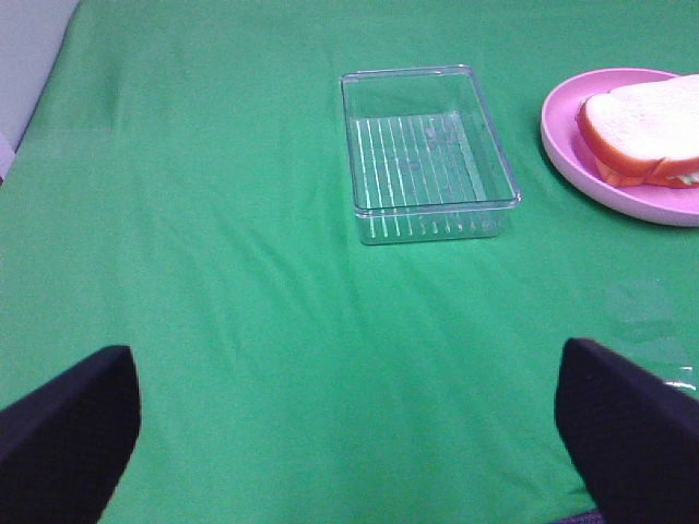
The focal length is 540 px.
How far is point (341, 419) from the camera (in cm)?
36.6
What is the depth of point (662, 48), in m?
0.644
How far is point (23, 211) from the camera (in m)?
0.493
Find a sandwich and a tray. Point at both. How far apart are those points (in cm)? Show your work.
Sandwich: at (651, 130), depth: about 49.5 cm
Tray: at (425, 152), depth: about 53.5 cm
Offset across the image: about 20.0 cm
Depth offset = 53.5 - 49.5 = 4.0 cm
Straight-line distance = sqrt(offset across the image^2 + depth offset^2) = sqrt(20.0^2 + 4.0^2) = 20.4 cm
